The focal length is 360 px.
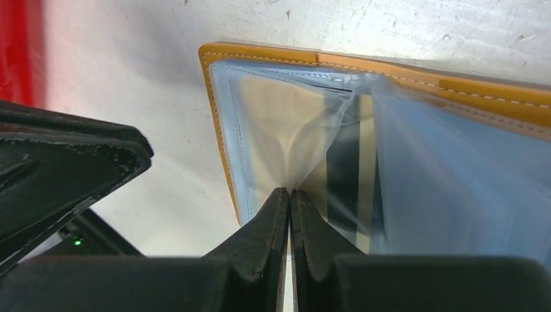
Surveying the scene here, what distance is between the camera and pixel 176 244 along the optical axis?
0.974 ft

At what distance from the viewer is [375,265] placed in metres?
0.03

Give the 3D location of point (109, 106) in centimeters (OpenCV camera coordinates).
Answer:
(-11.4, -3.4, 25.4)

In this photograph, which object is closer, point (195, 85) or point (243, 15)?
point (243, 15)

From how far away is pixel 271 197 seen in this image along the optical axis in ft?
0.43

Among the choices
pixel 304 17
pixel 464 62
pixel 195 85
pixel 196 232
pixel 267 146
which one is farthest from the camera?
pixel 196 232

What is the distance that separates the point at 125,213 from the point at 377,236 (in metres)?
0.27

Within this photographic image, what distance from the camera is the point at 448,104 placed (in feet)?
0.33

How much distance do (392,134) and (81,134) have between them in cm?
10.6

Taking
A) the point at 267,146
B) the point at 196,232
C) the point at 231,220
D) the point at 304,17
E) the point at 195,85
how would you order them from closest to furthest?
the point at 304,17, the point at 267,146, the point at 195,85, the point at 231,220, the point at 196,232

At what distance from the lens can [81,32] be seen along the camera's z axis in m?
0.23

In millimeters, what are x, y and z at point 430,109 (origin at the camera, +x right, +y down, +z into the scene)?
(46, -14, 104)

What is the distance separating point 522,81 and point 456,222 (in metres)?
0.05

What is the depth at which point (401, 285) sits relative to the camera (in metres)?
0.03

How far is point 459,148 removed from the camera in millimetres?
102

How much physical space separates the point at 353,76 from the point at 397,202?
1.80 inches

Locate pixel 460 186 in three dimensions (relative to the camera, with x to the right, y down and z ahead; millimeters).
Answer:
(56, 9, 105)

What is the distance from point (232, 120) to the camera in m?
0.16

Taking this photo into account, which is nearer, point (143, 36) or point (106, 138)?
point (106, 138)

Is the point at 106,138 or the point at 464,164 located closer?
the point at 464,164

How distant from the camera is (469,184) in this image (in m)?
0.10

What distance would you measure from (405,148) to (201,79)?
10.4cm
